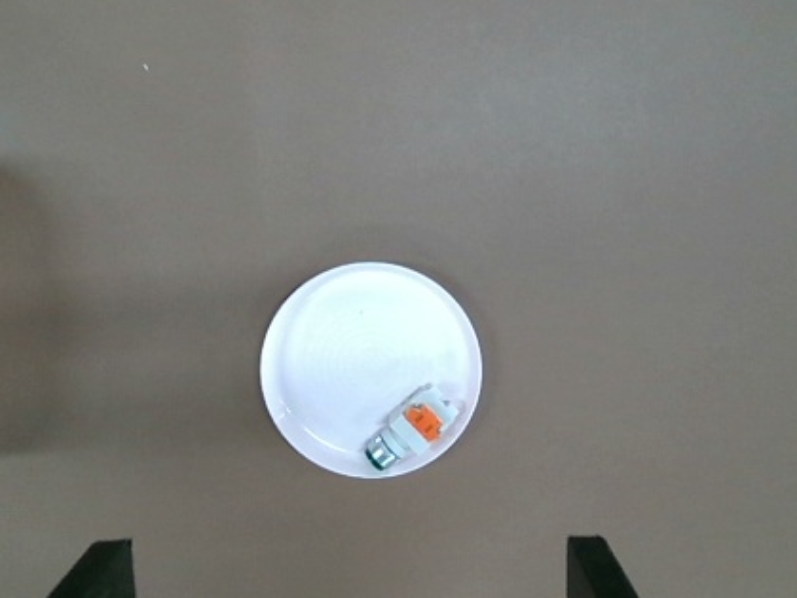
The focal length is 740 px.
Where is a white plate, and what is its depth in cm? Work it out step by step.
Location: (367, 335)
Edges: (260, 370), (481, 370)
Span in pixels = 481 - 260 = 221 px
Actual span ≈ 18.5 cm
Distance from the camera = focal length * actual span / span in pixels = 740 * 18.5 / 221 = 61.9 cm
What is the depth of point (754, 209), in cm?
61.2
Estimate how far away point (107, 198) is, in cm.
60.9
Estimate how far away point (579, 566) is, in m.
0.143
